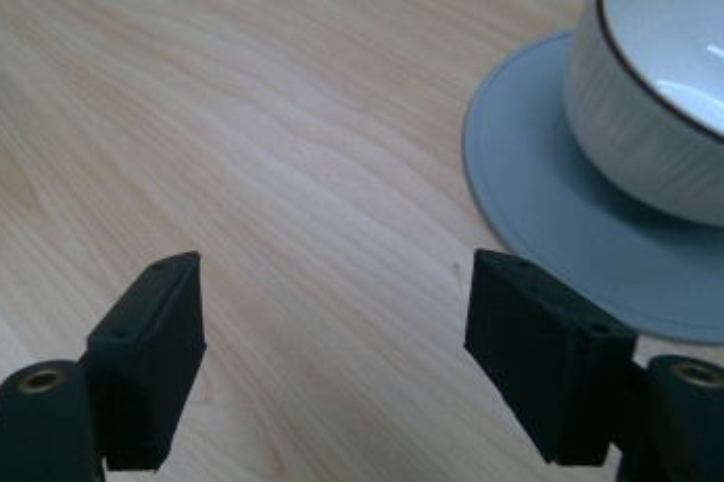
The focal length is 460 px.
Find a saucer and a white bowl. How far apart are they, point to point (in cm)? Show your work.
Saucer: at (649, 263), depth ≈ 17.5 cm
White bowl: at (637, 147), depth ≈ 14.1 cm
Difference in the image plane ≈ 4.8 cm
Depth difference = 17.5 − 14.1 = 3.4 cm
Straight-line distance = √(difference in the image plane² + depth difference²) = √(4.8² + 3.4²) = 5.9 cm
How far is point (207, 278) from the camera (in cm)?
18.8
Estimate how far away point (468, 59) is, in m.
0.228
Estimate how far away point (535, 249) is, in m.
0.181
